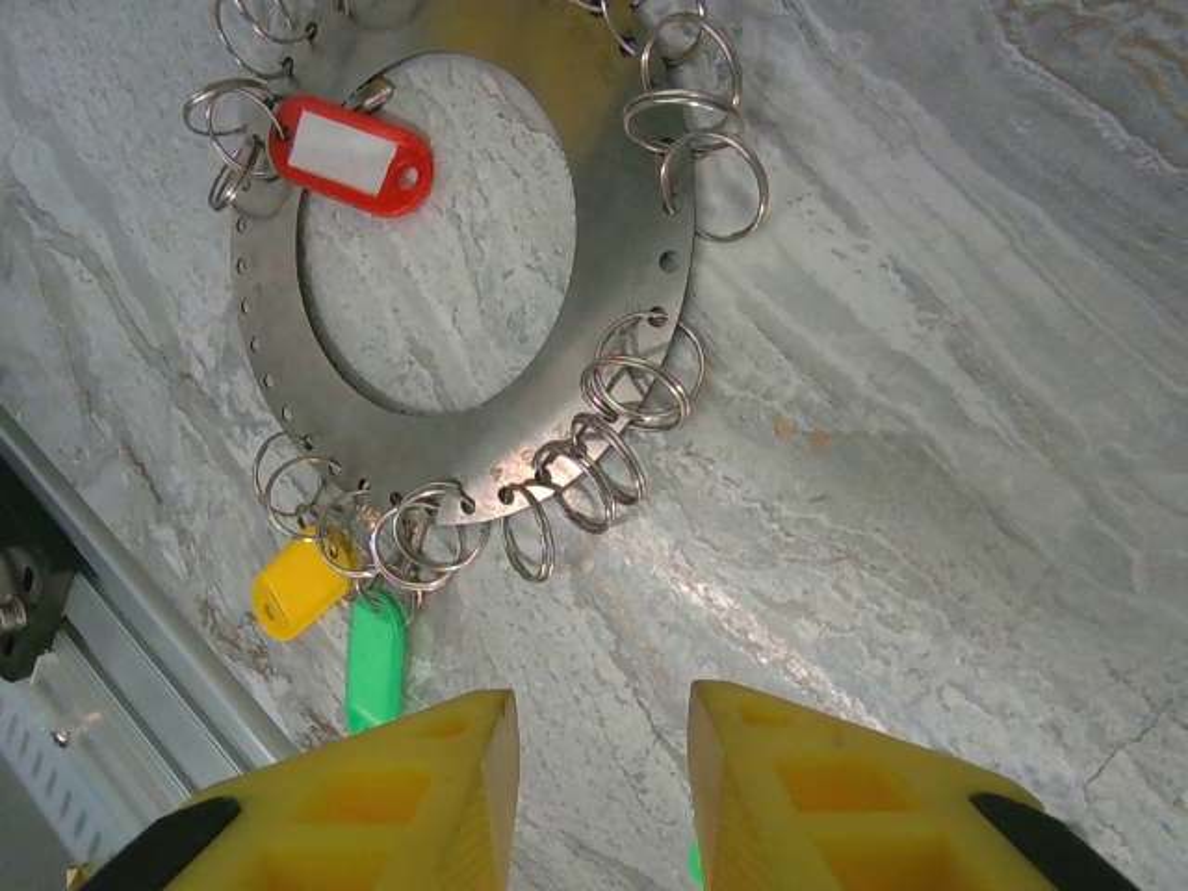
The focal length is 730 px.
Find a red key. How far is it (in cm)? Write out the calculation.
Location: (353, 158)
Edges: (334, 199), (365, 113)
Apparent span = sqrt((365 - 334)^2 + (199 - 113)^2) = 91 px
Physical span ≈ 2.2 cm
Depth = focal length * physical span / apparent span = 730 * 2.2 / 91 = 17.6 cm
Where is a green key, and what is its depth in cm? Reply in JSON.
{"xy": [375, 669], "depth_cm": 19.6}
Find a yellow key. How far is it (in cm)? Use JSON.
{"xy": [297, 591], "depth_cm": 20.7}
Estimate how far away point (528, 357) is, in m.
0.170
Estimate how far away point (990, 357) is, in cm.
12.6
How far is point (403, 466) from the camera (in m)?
0.188
